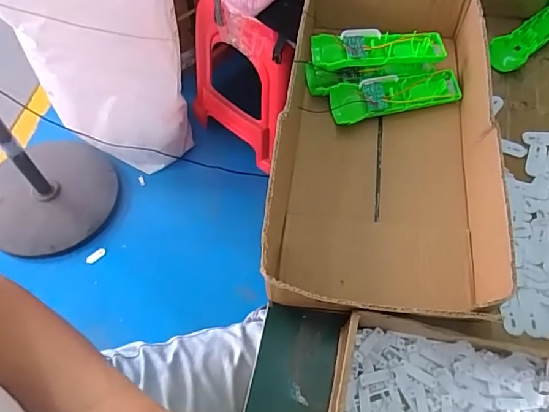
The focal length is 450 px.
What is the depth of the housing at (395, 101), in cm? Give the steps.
Opposite edges: (328, 107), (457, 78)
Real span: about 16.6 cm
Apparent span = sqrt((457 - 328)^2 + (107 - 78)^2) = 132 px
Distance = focal length * real span / apparent span = 450 * 16.6 / 132 = 56.6 cm
